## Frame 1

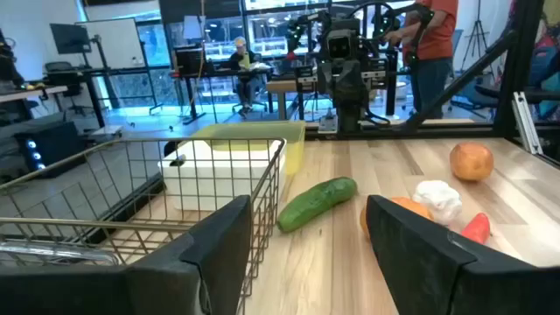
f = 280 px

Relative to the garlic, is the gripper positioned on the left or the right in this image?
Left.

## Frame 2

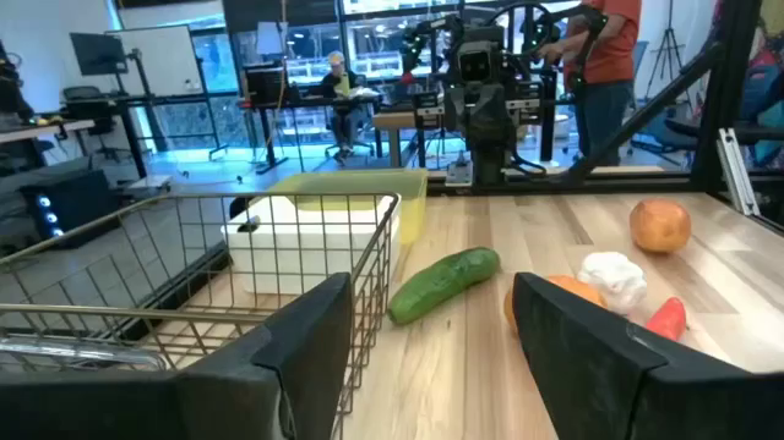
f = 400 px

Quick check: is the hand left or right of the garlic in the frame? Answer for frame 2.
Left.

